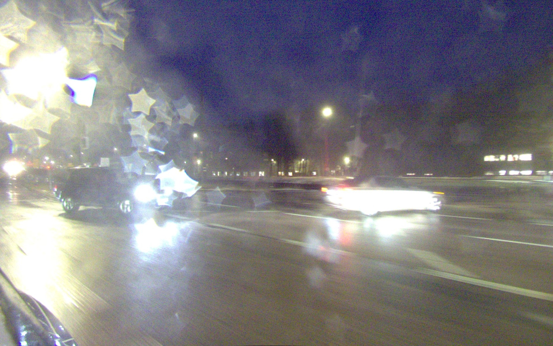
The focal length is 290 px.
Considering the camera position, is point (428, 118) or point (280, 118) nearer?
point (428, 118)

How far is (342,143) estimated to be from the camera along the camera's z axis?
5549 centimetres

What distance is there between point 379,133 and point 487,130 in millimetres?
17126

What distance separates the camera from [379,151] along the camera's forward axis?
56.7 metres

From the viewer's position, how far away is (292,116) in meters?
63.4

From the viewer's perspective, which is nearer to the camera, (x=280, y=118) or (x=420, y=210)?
(x=420, y=210)

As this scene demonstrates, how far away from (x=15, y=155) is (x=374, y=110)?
5792 cm

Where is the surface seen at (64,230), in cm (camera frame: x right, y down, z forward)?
(-544, 149, 754)

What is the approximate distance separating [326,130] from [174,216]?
50203mm

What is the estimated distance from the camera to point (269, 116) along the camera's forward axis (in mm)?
76463

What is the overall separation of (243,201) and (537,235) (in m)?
12.0

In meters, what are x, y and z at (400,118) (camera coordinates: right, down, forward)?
(21.51, -8.80, 48.17)

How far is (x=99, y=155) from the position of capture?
44562mm

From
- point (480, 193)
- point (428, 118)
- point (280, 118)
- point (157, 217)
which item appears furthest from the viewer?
point (280, 118)

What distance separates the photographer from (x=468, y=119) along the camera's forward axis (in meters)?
45.0

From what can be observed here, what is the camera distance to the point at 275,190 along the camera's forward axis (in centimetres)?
2219

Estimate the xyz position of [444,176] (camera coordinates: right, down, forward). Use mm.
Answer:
(24151, 680, 40306)

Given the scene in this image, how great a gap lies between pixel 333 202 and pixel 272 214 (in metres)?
2.30

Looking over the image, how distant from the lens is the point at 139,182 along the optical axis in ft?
37.5

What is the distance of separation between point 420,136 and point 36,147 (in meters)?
67.3

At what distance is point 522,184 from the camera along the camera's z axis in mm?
9896

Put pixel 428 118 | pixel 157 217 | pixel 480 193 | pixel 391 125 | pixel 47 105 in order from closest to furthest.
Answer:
pixel 157 217, pixel 480 193, pixel 47 105, pixel 391 125, pixel 428 118
